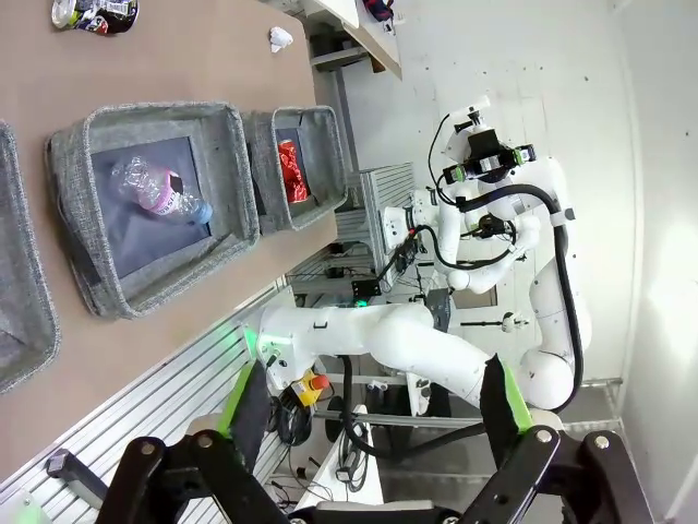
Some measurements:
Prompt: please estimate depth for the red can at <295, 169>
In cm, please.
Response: Somewhere near 74.8 cm.

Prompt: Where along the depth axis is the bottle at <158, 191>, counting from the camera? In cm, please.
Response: 43.1 cm.

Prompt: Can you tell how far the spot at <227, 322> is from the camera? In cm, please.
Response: Approximately 84.0 cm.

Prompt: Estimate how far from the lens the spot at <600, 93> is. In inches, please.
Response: Maybe 107.2 in.

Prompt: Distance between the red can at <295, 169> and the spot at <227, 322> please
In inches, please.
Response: They're about 14.3 in apart.

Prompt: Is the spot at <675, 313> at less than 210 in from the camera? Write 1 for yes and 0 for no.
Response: 1

